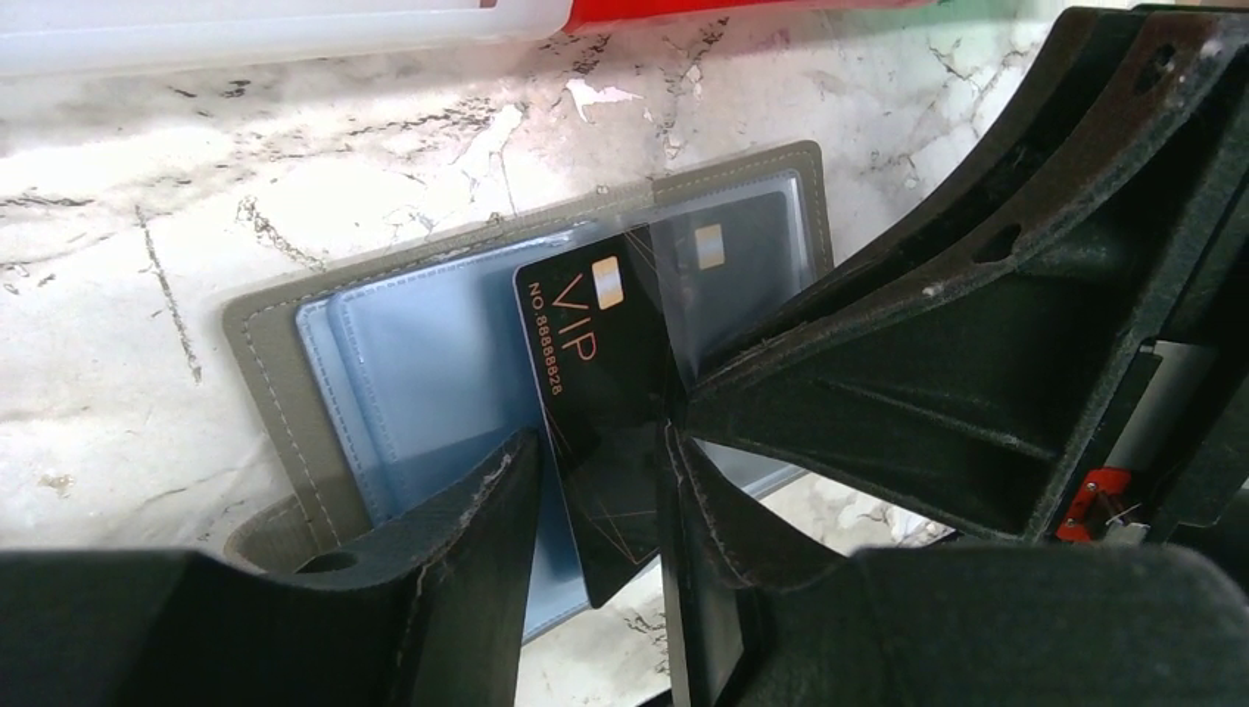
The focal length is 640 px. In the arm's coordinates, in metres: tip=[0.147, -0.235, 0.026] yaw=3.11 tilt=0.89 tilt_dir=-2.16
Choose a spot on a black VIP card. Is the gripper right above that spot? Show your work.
Black VIP card: pixel (582, 370)
Where the gripper would land: (587, 436)
Error right in the picture ≈ -0.002 m
Error up in the picture ≈ 0.016 m
Picture right, in the arm's axes = (cos(yaw), sin(yaw)) = (cos(3.11), sin(3.11)) = (-1.000, 0.032)
Picture up, in the arm's axes = (-sin(yaw), cos(yaw)) = (-0.032, -1.000)
Move = error right * picture right + error up * picture up = -0.002 * (-1.000, 0.032) + 0.016 * (-0.032, -1.000) = (0.001, -0.016) m
Goal = tip + move = (0.147, -0.235) + (0.001, -0.016) = (0.148, -0.251) m
Length of the move = sqrt(0.001^2 + (-0.016)^2) = 0.016 m
Lined up (within 0.02 m)? 0.016 < 0.02, so yes
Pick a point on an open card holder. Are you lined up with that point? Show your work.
Open card holder: pixel (282, 332)
Where the gripper would land: (587, 436)
Error right in the picture ≈ -0.063 m
Error up in the picture ≈ 0.028 m
Picture right, in the arm's axes = (cos(yaw), sin(yaw)) = (cos(3.11), sin(3.11)) = (-1.000, 0.032)
Picture up, in the arm's axes = (-sin(yaw), cos(yaw)) = (-0.032, -1.000)
Move = error right * picture right + error up * picture up = -0.063 * (-1.000, 0.032) + 0.028 * (-0.032, -1.000) = (0.062, -0.030) m
Goal = tip + move = (0.147, -0.235) + (0.062, -0.030) = (0.209, -0.265) m
Length of the move = sqrt(0.062^2 + (-0.030)^2) = 0.069 m
Lined up (within 0.02 m)? 0.069 >= 0.02, so no
